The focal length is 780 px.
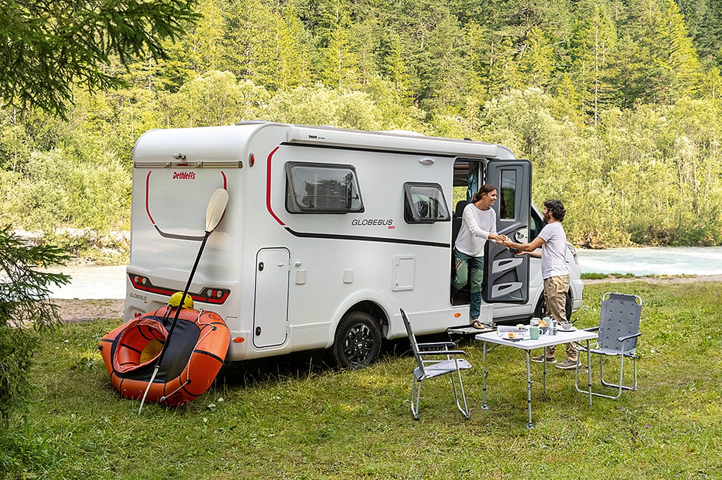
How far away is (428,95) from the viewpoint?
5069cm

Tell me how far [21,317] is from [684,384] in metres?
5.60

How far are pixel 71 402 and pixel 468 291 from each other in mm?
4121

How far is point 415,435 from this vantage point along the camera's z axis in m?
5.49

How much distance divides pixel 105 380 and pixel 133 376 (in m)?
0.72

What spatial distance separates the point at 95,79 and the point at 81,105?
33.1m

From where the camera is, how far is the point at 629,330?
21.7 feet

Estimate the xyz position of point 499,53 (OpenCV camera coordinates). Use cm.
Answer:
(992, -1332, 5547)

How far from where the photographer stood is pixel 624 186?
34719mm

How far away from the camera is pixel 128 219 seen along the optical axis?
25.7 meters

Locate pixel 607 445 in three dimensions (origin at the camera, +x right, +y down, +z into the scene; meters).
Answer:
(1.66, 1.38, 5.21)

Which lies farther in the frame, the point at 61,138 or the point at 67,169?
the point at 61,138

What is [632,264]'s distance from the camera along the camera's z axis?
25484mm

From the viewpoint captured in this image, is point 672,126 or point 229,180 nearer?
point 229,180

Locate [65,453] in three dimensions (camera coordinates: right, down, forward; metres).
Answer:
(-1.76, 1.27, 4.60)

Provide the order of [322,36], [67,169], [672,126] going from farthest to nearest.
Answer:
[322,36] → [672,126] → [67,169]

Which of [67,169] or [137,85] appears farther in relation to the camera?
[137,85]

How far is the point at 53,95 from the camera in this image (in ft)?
14.5

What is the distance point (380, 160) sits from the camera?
7.26 m

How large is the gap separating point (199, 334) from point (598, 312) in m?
6.65

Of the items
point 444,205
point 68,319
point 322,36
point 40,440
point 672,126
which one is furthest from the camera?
point 322,36

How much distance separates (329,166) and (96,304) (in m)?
6.73

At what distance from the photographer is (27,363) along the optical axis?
4137mm
